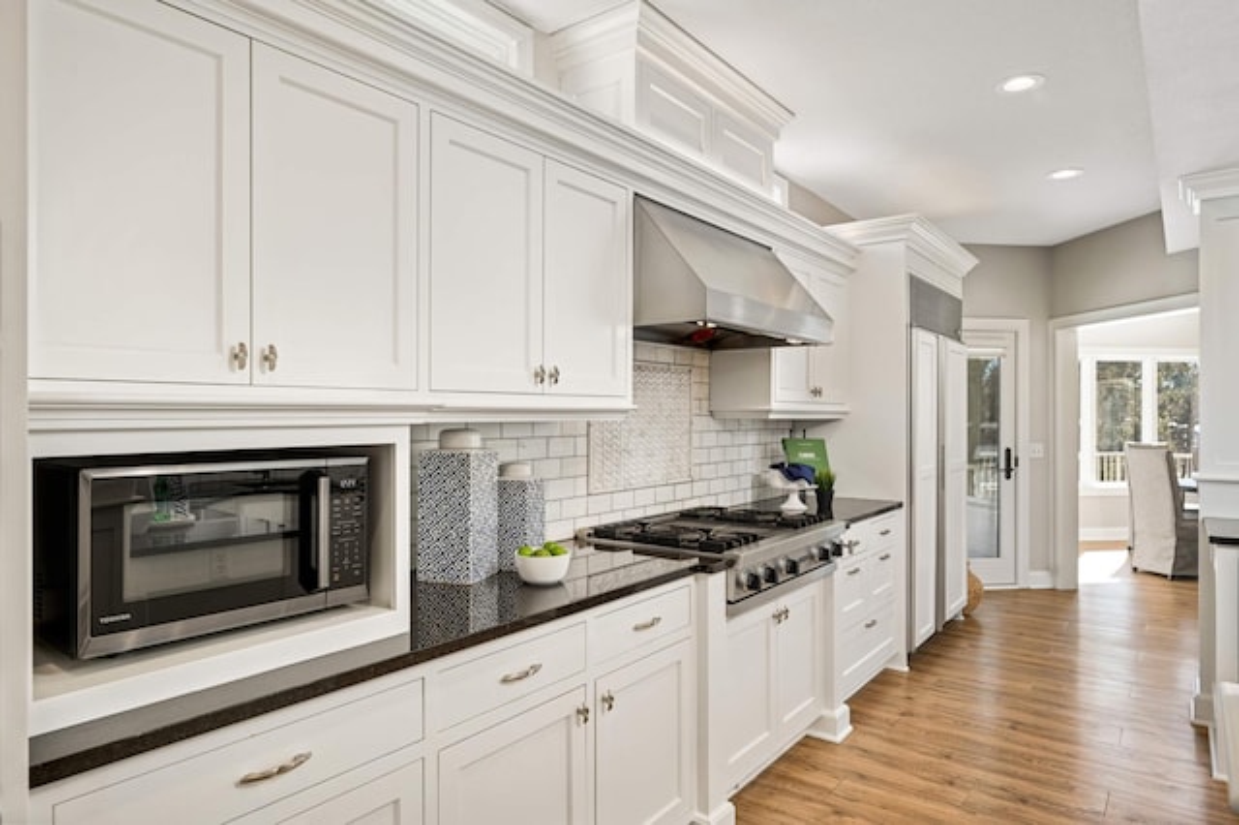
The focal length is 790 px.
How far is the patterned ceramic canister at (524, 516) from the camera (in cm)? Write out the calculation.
Opposite edges: (514, 461), (513, 570)
Actual size ~ 35.2 cm
Size in pixels = sqrt((514 - 513)**2 + (570 - 461)**2) = 109 px
Distance = focal length * actual size / size in pixels = 790 * 35.2 / 109 = 255.1 cm
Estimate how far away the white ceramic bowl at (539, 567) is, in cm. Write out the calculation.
Opposite edges: (515, 568), (569, 567)
Actual size ~ 15.8 cm
Size in pixels = sqrt((569 - 515)**2 + (568 - 567)**2) = 54 px
Distance = focal length * actual size / size in pixels = 790 * 15.8 / 54 = 231.1 cm
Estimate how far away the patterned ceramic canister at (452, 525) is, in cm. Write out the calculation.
Opposite edges: (457, 449), (457, 585)
Actual size ~ 40.2 cm
Size in pixels = 585 - 449 = 136 px
Distance = focal length * actual size / size in pixels = 790 * 40.2 / 136 = 233.5 cm
